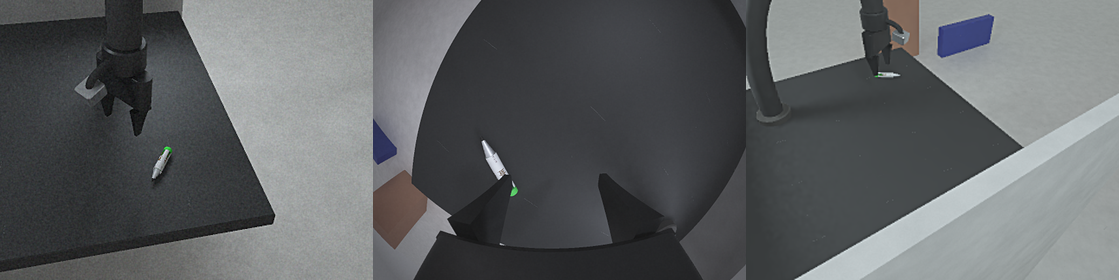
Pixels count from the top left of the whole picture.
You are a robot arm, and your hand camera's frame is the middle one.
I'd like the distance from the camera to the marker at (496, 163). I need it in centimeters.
18.2 cm, roughly.
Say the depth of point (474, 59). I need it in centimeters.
Roughly 15.6 cm.
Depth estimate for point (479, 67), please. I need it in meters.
It's about 0.159 m away.
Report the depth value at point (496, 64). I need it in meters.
Around 0.160 m.
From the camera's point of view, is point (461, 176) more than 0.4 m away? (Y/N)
N.
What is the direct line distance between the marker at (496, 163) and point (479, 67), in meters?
Roughly 0.124 m in a straight line.
